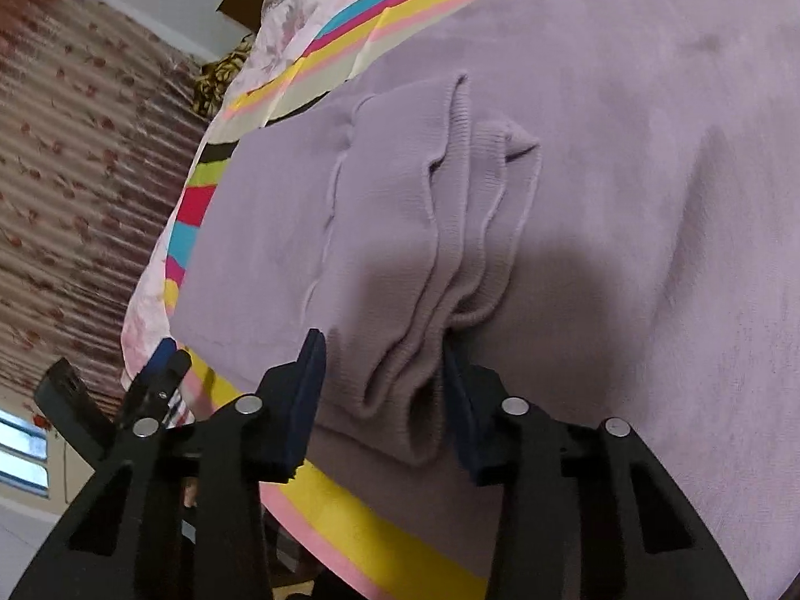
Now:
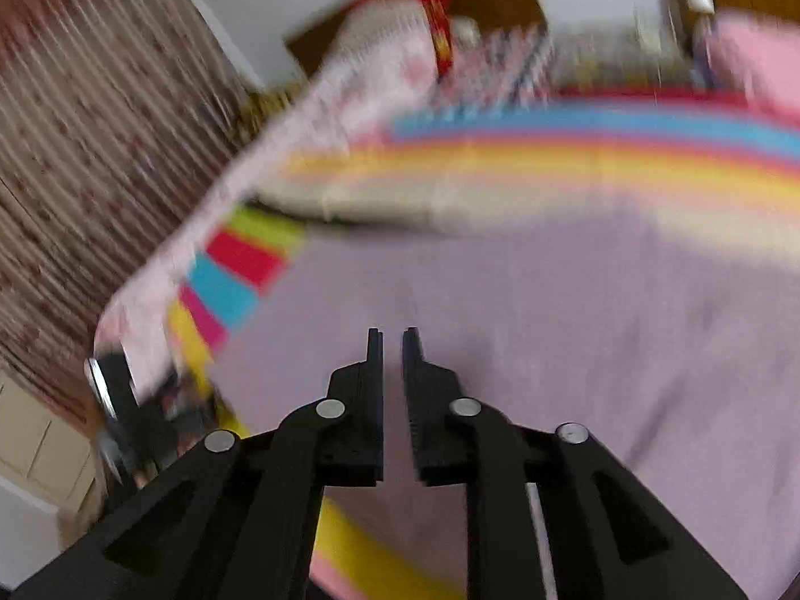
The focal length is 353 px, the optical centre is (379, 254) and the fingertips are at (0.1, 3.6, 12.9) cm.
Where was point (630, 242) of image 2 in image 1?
[572, 2]
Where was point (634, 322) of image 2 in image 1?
[612, 88]
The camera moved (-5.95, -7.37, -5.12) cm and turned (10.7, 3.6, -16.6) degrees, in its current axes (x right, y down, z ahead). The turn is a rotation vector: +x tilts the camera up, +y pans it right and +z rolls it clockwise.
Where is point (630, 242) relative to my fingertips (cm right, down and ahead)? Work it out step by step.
Match in image 1: (572, 2)
Lens distortion: too large to triangulate
Depth by eye ≈ 22.5 cm
Right of the camera ≈ 19.7 cm
Down from the camera ≈ -1.0 cm
From the fingertips = (right, down, depth) - fingertips = (19.7, -1.0, 22.5) - (0.1, 3.6, 12.9) = (19.6, -4.6, 9.6) cm
Between the fingers? no
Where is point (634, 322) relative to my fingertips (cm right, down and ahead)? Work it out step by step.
Match in image 1: (612, 88)
Lens distortion: too large to triangulate
Depth by eye ≈ 18.9 cm
Right of the camera ≈ 17.3 cm
Down from the camera ≈ 4.6 cm
From the fingertips = (right, down, depth) - fingertips = (17.3, 4.6, 18.9) - (0.1, 3.6, 12.9) = (17.2, 1.0, 6.0) cm
Between the fingers? no
